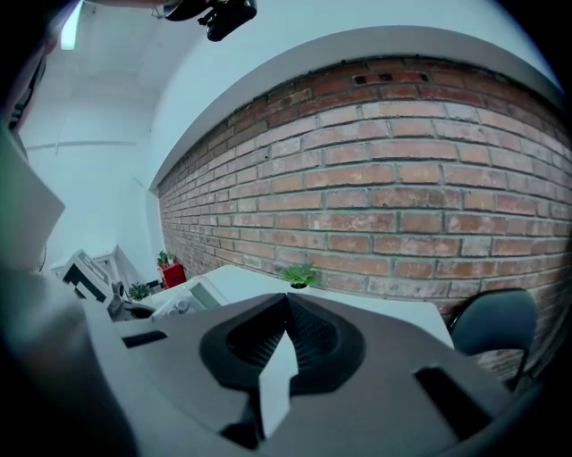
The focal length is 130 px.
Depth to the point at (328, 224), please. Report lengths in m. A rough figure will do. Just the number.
0.35
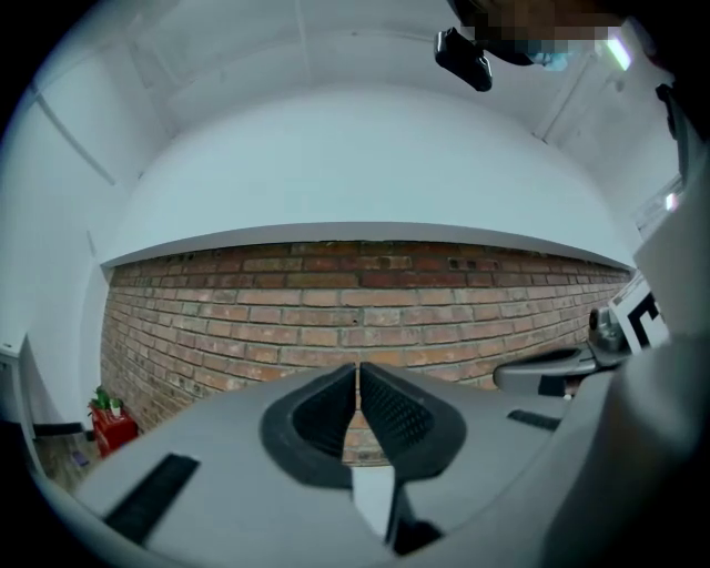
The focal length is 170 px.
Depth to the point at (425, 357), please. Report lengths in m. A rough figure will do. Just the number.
0.43
